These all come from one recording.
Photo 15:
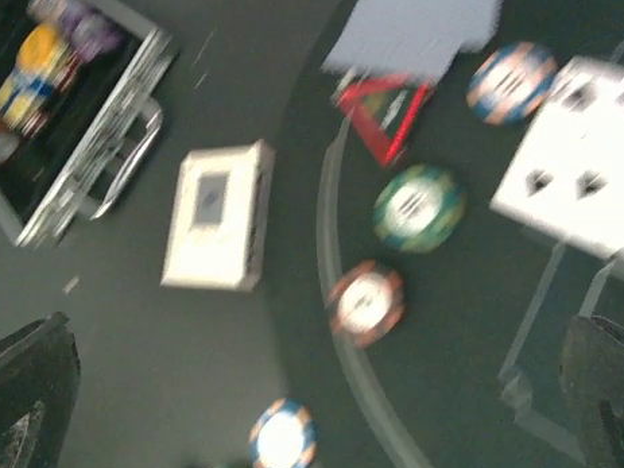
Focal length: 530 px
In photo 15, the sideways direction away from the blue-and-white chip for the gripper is left.
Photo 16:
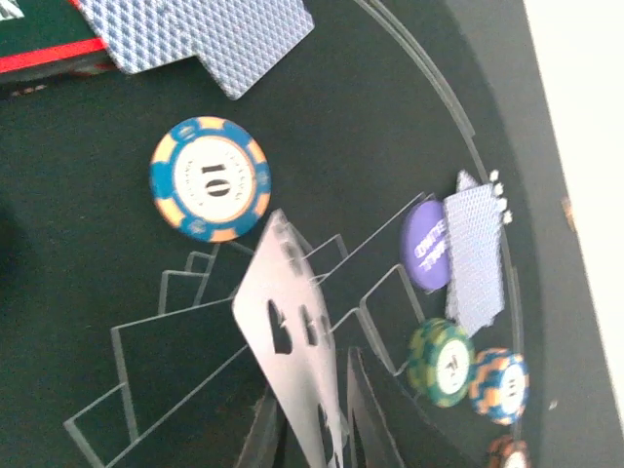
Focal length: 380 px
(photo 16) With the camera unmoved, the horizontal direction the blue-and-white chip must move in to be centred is right.
